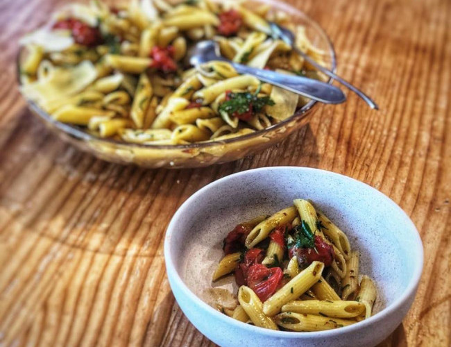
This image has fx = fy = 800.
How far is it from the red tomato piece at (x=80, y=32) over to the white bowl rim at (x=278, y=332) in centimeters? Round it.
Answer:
47
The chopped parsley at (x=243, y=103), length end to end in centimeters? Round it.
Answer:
5
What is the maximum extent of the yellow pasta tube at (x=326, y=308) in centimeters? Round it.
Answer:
6
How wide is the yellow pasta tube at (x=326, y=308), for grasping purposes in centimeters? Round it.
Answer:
1
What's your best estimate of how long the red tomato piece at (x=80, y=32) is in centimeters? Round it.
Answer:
5
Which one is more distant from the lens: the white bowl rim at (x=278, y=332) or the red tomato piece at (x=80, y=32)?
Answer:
red tomato piece
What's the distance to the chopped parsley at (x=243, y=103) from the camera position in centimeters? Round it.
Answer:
69
